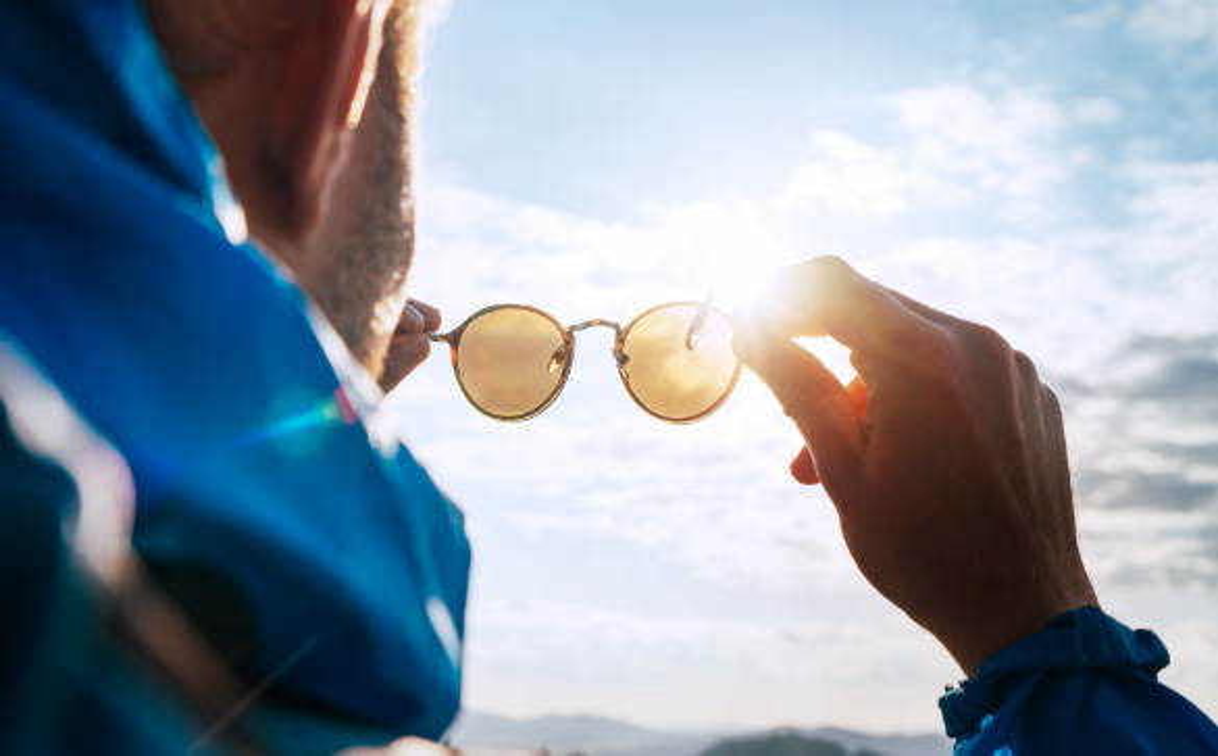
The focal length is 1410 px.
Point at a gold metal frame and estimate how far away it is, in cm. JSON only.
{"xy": [569, 361], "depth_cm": 62.9}
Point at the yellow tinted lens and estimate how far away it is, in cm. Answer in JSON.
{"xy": [679, 363], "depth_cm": 57.0}
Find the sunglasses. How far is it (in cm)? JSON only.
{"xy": [644, 359], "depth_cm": 58.4}
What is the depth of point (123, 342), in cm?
23.2
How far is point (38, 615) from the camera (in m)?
0.212
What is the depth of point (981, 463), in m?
0.374
